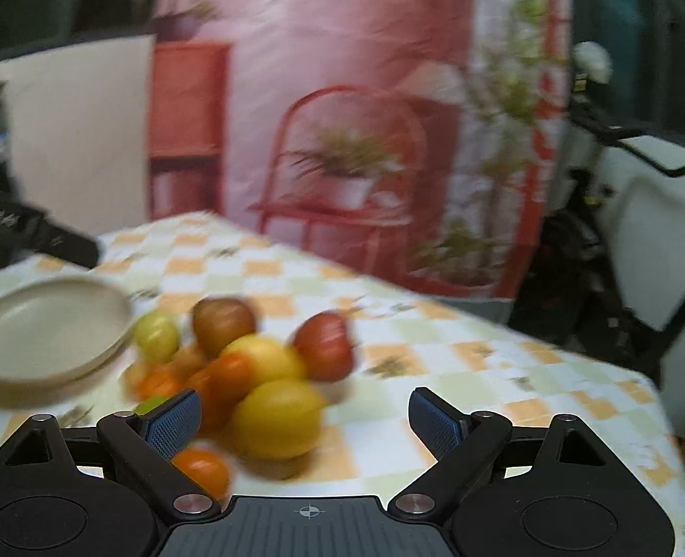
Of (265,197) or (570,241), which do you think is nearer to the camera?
(265,197)

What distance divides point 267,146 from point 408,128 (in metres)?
0.39

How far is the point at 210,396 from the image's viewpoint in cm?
24.0

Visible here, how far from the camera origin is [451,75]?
931 mm

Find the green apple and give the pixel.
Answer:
(156,335)

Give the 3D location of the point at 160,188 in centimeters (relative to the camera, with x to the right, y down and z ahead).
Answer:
(-46.7, -24.2, 88.6)

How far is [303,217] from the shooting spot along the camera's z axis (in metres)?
1.03

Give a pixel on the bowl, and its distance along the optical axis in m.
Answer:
[44, 335], 0.301 m

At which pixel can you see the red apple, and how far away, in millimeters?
(325, 341), 307 millimeters

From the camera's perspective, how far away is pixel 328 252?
1087 mm

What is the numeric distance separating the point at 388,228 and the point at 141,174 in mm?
831

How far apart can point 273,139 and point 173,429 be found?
916mm

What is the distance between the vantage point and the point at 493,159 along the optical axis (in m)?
1.07

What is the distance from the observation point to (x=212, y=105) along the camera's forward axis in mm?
834

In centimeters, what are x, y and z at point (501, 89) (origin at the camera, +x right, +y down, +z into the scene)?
(49.2, -57.4, 97.5)

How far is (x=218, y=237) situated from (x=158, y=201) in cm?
39.5

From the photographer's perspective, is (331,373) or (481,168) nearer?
(331,373)

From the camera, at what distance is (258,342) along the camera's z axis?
0.29 meters

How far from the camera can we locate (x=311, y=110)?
904mm

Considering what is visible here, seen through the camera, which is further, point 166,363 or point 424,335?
point 424,335

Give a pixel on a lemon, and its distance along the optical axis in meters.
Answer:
[277, 419], 0.225 meters
